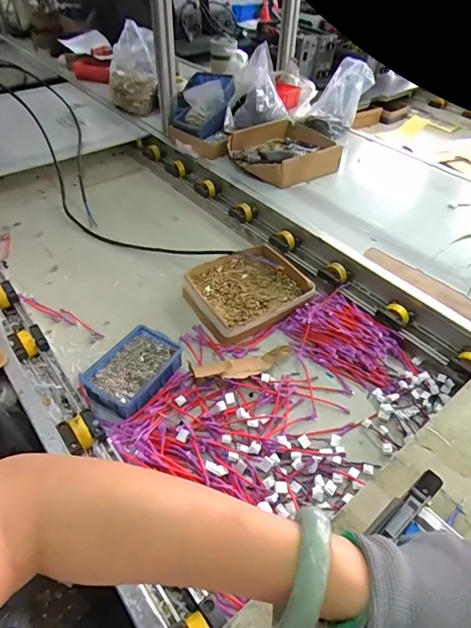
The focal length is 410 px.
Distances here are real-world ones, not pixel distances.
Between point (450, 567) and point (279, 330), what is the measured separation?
560 mm

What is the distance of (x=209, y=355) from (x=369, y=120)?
123.4cm

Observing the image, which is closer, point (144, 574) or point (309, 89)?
point (144, 574)

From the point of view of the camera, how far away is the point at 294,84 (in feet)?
4.195

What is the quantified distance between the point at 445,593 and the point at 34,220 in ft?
3.526

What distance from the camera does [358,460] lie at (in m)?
0.598

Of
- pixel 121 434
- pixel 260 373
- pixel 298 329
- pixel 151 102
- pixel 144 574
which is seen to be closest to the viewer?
pixel 144 574

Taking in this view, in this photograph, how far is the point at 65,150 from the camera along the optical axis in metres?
1.081

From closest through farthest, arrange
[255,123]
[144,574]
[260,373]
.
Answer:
[144,574] < [260,373] < [255,123]

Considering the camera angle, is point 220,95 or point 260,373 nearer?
point 260,373

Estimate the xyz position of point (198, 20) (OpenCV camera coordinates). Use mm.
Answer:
(-175, -1390, 1930)

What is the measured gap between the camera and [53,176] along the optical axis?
1101 mm

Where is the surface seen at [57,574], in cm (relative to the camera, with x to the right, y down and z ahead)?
(-9.9, 14.5, 22.7)

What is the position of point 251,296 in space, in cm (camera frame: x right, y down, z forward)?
(3.1, -3.4, 80.7)

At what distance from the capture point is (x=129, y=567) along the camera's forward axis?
0.779 ft

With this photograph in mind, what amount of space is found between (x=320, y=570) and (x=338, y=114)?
1277 mm

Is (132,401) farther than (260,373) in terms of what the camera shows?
No

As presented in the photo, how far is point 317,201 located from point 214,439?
591mm

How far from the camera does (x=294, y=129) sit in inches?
46.05

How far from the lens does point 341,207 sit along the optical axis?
3.005 ft

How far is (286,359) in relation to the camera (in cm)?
73.0

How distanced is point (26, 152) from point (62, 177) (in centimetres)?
10.4

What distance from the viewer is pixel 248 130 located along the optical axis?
109.1 centimetres
